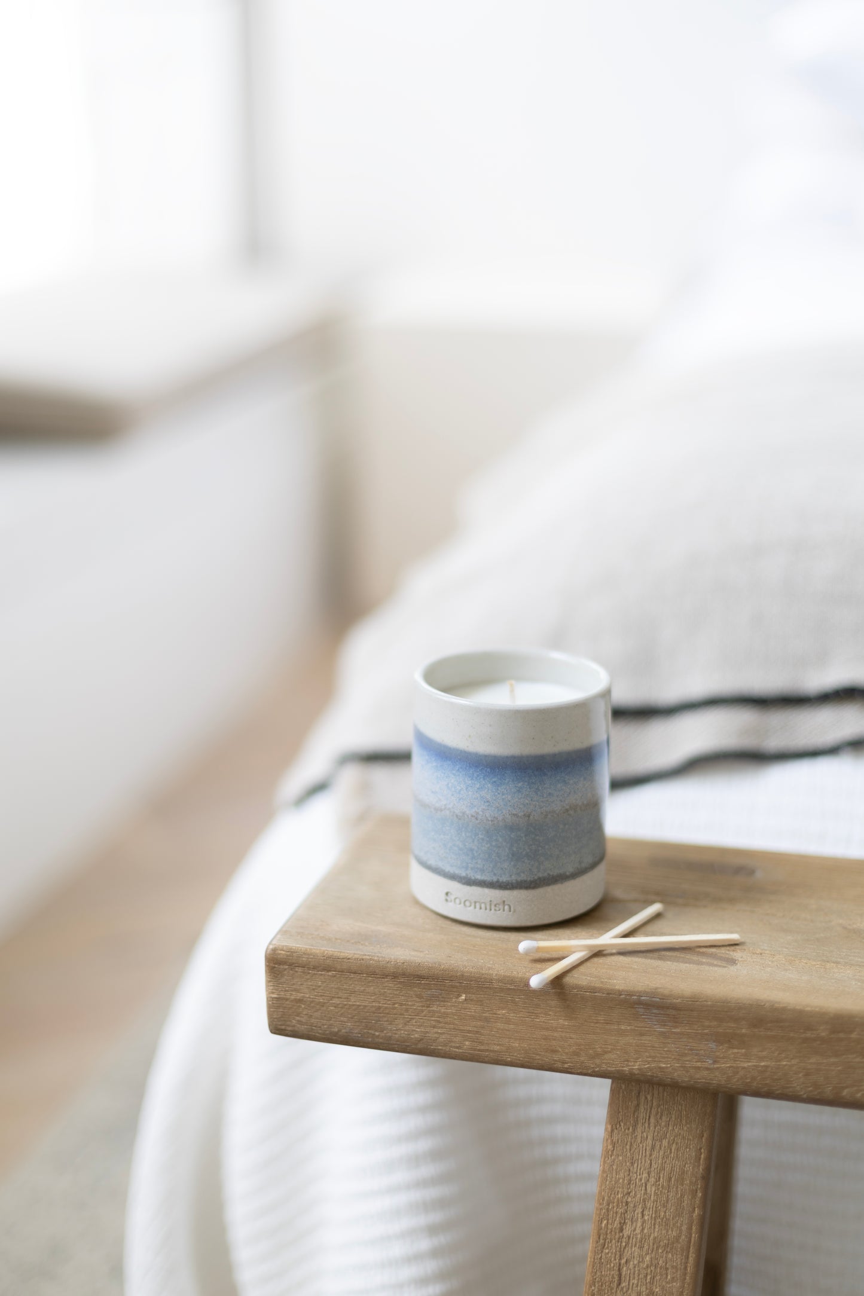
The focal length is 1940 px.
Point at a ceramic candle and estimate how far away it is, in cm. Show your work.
Position in the image: (509, 787)
Endpoints: (504, 924), (515, 652)
Span in the image = √((515 − 504)² + (924 − 652)²) = 272 px
Real span ≈ 11.0 cm
Distance = focal length × real span / span in the image = 1940 × 11.0 / 272 = 78.5 cm
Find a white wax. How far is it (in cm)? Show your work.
Position in the image: (519, 692)
Endpoints: (447, 691), (585, 693)
Span in the image = √((585 − 447)² + (693 − 691)²) = 138 px
Real span ≈ 5.9 cm
Distance = focal length × real span / span in the image = 1940 × 5.9 / 138 = 82.9 cm
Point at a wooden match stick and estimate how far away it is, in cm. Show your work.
Position in the image: (631, 943)
Endpoints: (519, 947), (740, 937)
Span in the image = √((740 − 519)² + (947 − 937)²) = 221 px
Real span ≈ 8.6 cm
Distance = focal length × real span / span in the image = 1940 × 8.6 / 221 = 75.5 cm
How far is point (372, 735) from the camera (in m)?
1.033
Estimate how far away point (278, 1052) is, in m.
0.961
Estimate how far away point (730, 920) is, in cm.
78.0
